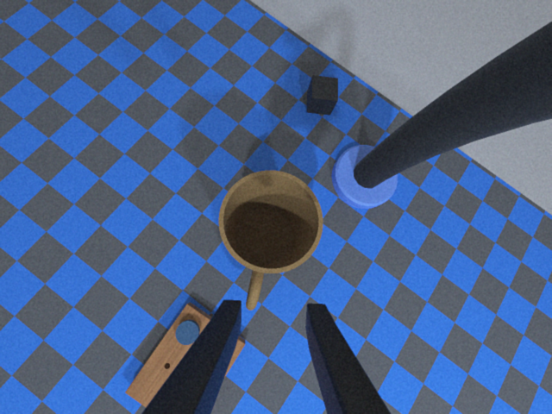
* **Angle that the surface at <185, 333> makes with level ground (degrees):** 0°
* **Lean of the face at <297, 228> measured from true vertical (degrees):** 4°
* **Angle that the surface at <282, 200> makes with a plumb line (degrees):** 4°
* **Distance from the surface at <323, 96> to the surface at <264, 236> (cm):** 21cm
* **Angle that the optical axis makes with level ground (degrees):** 76°
